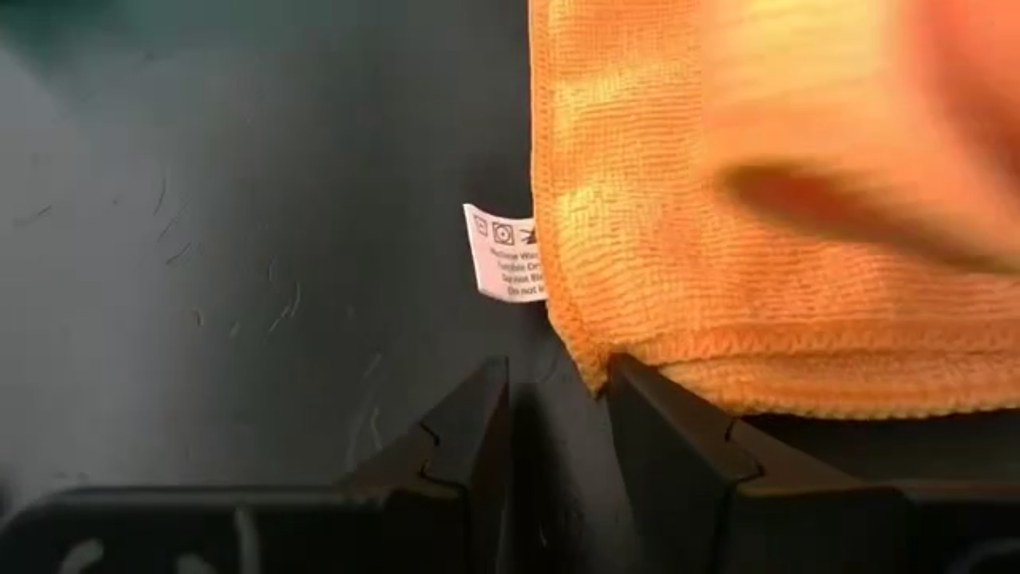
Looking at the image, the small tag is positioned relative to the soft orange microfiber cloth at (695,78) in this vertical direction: down.
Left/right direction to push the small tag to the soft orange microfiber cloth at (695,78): right.
